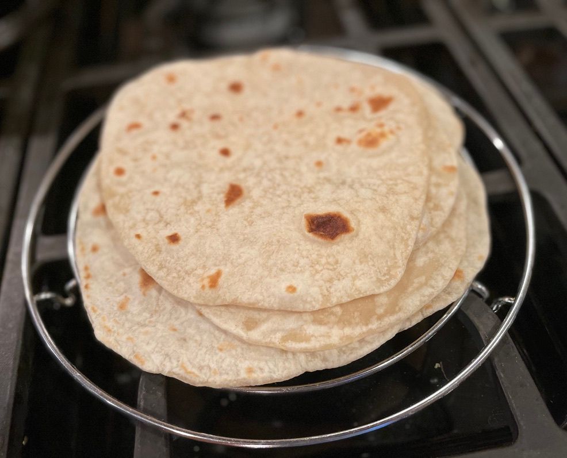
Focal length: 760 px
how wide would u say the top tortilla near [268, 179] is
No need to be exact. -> about 7 in
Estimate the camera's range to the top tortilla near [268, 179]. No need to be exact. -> about 16 in
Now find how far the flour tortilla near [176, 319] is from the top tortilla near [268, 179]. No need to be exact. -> about 3 in
